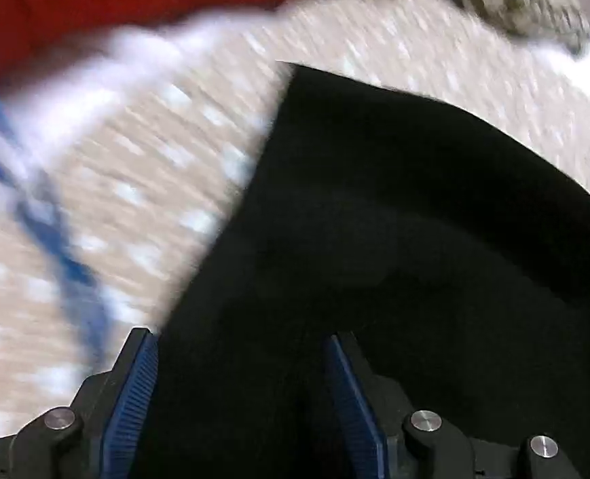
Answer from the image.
Of the point at 179,53 and the point at 267,216, which one is farther from the camera? Format: JSON
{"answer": "point at 179,53"}
When you look at this picture and think about how far things are from the camera, which would you say is nearer, the point at 472,372 or the point at 164,100? Format: JSON
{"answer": "point at 472,372"}
Check whether the distance from the camera to the point at 207,269 exceeds 0.1m. Format: JSON
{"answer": true}
Estimate how far from the lens the point at 157,333 is. (Unit: m) Format: JSON
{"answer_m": 0.15}
Camera distance of the point at 402,36, in m? Format: JSON
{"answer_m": 0.37}
How far is the point at 157,333 away from the point at 267,216, in m? Format: JSON
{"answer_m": 0.07}
